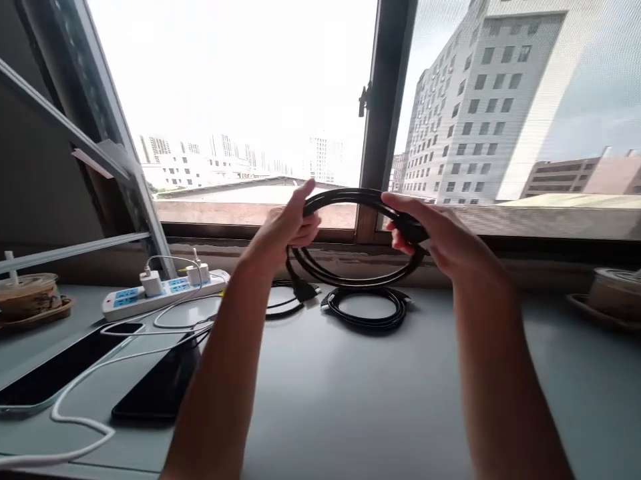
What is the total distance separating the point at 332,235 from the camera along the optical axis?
1.832 ft

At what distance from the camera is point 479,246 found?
158mm

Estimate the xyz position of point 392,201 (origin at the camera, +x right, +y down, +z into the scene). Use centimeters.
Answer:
(5.8, -4.1, 16.7)

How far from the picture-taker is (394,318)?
38.1 cm

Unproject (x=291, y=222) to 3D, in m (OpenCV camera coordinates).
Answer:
(-0.027, -0.023, 0.201)

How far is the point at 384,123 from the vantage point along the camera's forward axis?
440 millimetres

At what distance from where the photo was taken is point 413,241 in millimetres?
186

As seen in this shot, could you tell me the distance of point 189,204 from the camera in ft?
7.512

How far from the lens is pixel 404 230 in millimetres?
184

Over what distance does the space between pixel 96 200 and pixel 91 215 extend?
6.5 centimetres

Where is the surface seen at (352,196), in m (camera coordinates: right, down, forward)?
(0.030, -0.054, 0.197)

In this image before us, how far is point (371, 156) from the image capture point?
1.537ft

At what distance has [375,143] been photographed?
458mm
